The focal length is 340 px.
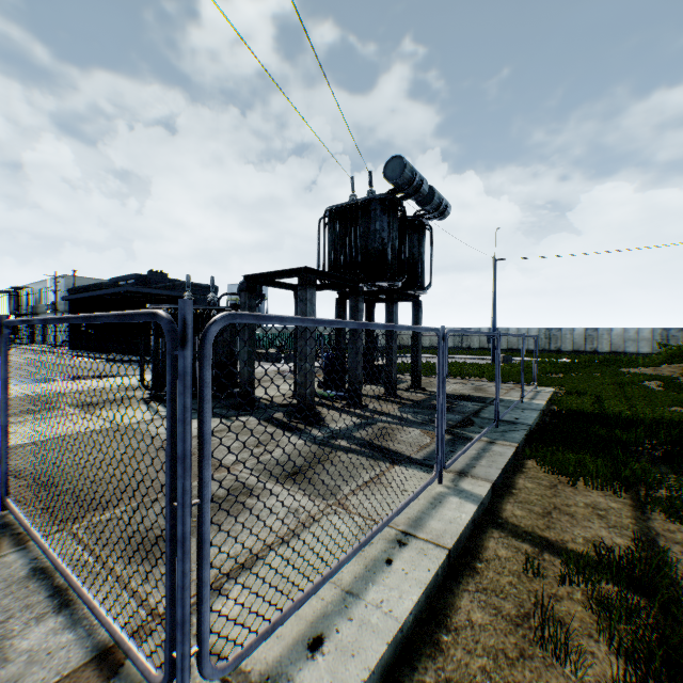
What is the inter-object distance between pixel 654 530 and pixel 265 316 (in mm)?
5131

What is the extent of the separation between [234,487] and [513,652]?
11.3ft

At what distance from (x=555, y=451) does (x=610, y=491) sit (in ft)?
3.22

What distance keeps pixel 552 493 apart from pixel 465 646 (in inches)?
128

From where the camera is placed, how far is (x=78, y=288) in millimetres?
38188

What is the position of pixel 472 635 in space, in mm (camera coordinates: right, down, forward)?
(979, 2203, 2559)

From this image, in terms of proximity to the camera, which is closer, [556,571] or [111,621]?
[111,621]

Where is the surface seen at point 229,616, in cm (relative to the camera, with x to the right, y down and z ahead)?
(-81, 200, 249)

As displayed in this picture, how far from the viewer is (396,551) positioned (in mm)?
3270

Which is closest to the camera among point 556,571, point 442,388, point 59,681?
point 59,681

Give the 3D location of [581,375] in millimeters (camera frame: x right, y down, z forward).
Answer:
(12233, 1717, 17438)

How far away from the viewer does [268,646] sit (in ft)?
7.39

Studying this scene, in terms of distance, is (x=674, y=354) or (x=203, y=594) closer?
(x=203, y=594)

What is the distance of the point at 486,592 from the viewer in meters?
2.99

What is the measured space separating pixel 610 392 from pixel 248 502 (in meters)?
14.1

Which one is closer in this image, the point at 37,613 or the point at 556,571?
the point at 37,613

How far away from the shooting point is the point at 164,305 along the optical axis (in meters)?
10.5

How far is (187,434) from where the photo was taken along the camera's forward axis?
5.54 feet

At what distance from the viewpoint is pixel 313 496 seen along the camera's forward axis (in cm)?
435

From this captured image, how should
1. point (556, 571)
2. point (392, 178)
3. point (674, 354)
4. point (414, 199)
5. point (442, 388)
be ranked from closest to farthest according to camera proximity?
point (556, 571), point (442, 388), point (392, 178), point (414, 199), point (674, 354)

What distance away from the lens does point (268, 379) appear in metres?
15.8

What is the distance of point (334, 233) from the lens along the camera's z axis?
37.6 ft

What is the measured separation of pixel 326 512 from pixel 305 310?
488 centimetres
